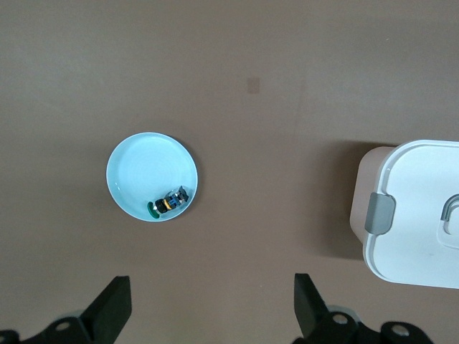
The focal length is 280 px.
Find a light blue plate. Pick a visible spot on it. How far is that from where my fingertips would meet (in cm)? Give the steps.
Where the fingertips would meet: pixel (214, 280), depth ≈ 16.4 cm
Light blue plate: pixel (148, 165), depth ≈ 57.0 cm
Forward = object depth - fingertip depth = 57.0 - 16.4 = 40.6 cm
Right of the fingertips ≈ -16.0 cm
Down from the fingertips ≈ -8.3 cm
Straight-line distance = sqrt(forward^2 + right^2 + down^2) = sqrt(40.6^2 + (-16.0)^2 + (-8.3)^2) = 44.4 cm
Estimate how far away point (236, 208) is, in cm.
58.8
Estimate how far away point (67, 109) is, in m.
0.553
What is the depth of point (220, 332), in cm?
64.9
